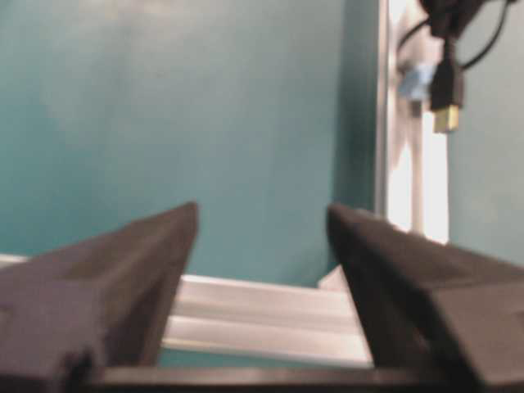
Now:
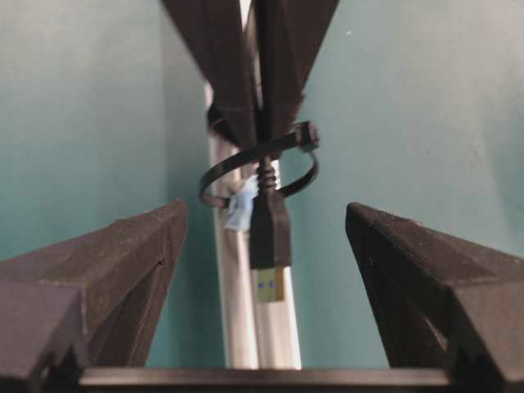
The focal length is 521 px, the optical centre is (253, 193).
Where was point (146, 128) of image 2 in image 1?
[325, 28]
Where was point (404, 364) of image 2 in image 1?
on the gripper
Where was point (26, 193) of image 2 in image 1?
[226, 53]
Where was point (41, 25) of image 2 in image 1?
out of view
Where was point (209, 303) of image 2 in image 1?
[360, 160]
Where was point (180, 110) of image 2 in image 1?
[354, 21]
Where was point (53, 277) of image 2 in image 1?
on the gripper
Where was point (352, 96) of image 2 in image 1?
hidden
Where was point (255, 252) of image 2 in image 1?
[433, 94]
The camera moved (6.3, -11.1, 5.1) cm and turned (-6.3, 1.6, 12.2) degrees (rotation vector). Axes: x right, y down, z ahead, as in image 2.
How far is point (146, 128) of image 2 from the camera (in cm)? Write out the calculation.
Match in image 1: (325, 28)
Lens distortion: small
Without the rotation = (325, 28) rotated by (6.3, -1.6, -12.2) degrees = (269, -47)
Shift in y = -47 − 128 = -175 px
Pixels from centre = -47 − 193 = -240 px
Depth = (focal length × move down − pixels from centre × move ahead) ÷ shift = (521 × (-11.1) − (-240) × 5.1) ÷ (-175) = (-5783.1 − (-1224)) ÷ (-175) = -4559.1 ÷ (-175) = 26.1 cm
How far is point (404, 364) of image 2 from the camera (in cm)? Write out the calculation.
Match in image 1: it moves with the camera, so can't triangulate
Depth ≈ 12.0 cm
